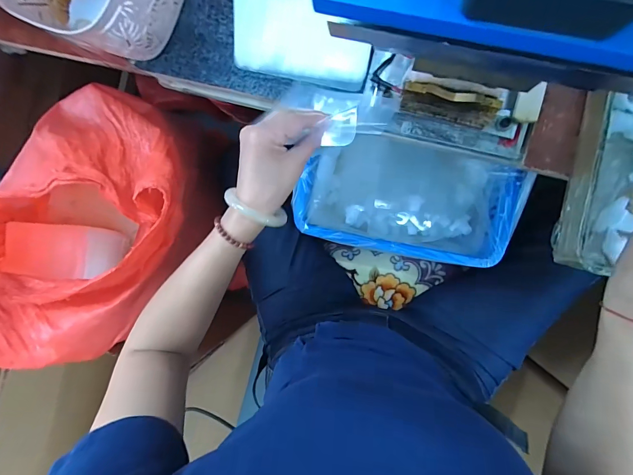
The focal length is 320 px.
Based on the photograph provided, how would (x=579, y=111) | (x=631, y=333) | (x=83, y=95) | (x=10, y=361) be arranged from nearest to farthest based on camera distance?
1. (x=631, y=333)
2. (x=579, y=111)
3. (x=10, y=361)
4. (x=83, y=95)

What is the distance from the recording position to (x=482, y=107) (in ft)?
1.113

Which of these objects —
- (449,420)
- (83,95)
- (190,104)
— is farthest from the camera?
(190,104)

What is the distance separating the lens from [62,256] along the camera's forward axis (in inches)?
21.32

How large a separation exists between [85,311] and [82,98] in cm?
34.4

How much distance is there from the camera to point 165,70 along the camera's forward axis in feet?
1.409

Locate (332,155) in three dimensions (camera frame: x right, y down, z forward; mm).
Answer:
(33, -166, 646)

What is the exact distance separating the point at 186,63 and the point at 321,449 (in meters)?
0.467

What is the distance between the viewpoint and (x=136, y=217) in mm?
435

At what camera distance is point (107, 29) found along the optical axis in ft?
1.117

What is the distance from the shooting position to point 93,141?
1.565 feet

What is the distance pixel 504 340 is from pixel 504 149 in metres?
0.332

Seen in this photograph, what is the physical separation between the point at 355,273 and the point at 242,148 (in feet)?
1.266

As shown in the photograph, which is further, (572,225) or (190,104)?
(190,104)

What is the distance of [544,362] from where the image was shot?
2.697 ft

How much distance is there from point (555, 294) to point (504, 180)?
19.7cm

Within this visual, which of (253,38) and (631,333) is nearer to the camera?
(631,333)

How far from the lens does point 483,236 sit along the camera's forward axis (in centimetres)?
56.9

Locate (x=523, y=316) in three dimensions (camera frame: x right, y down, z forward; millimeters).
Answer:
(342, 130, 530)

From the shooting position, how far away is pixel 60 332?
0.445m

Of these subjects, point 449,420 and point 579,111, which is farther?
point 579,111

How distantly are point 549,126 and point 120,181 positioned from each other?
1.803 ft

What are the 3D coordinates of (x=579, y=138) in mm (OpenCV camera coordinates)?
(300, -113, 365)
